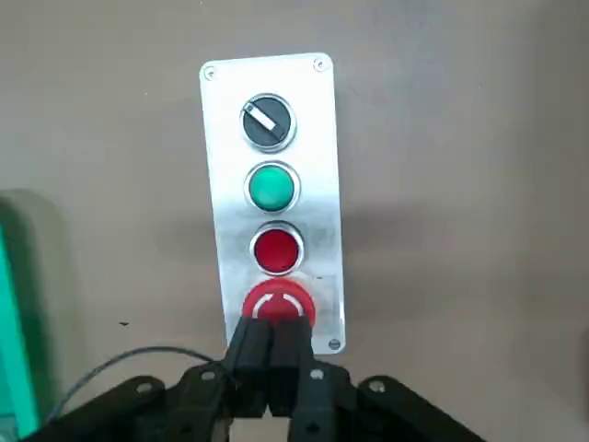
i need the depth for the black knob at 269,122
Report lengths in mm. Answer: ~175 mm.
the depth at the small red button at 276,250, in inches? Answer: ~7 in.
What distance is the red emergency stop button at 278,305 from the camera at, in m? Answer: ~0.18 m.
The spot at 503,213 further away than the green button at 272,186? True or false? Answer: True.
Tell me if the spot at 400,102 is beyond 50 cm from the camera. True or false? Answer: False.
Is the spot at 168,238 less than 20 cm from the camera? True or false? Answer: False.
